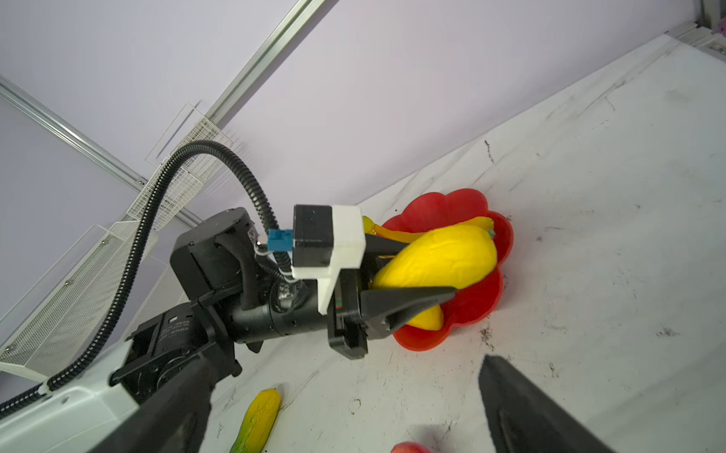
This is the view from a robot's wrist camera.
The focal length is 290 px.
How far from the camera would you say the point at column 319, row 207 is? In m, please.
0.19
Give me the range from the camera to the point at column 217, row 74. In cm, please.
57
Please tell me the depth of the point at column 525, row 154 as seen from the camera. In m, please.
0.50
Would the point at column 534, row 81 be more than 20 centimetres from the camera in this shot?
Yes.
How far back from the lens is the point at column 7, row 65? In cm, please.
60
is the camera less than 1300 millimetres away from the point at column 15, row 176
Yes.
